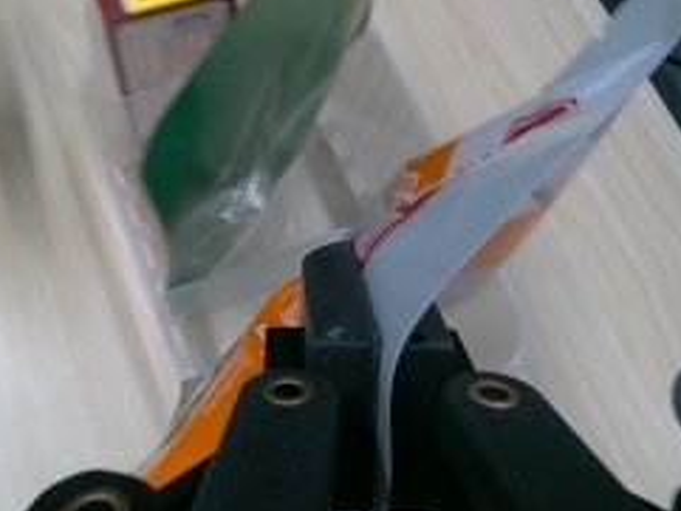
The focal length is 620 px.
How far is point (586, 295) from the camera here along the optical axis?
0.38m

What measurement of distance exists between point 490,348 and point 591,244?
146mm

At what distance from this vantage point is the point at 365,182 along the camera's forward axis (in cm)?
36.6

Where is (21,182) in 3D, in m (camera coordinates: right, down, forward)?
(-0.182, -0.042, 0.336)

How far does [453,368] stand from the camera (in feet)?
0.26

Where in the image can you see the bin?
(261, 258)

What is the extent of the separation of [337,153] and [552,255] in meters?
0.14

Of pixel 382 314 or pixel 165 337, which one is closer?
pixel 382 314

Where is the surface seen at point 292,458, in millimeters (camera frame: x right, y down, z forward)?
(-5, 19, 59)

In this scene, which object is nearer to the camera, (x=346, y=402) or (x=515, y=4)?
(x=346, y=402)

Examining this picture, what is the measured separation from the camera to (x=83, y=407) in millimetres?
304

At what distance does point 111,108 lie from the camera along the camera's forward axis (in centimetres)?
30.3

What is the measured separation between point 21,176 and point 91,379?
126 millimetres

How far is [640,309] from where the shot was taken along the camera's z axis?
14.95 inches

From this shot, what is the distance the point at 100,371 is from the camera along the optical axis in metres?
0.31

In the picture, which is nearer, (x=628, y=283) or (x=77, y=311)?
(x=77, y=311)

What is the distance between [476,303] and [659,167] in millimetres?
214

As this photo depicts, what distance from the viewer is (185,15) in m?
0.25
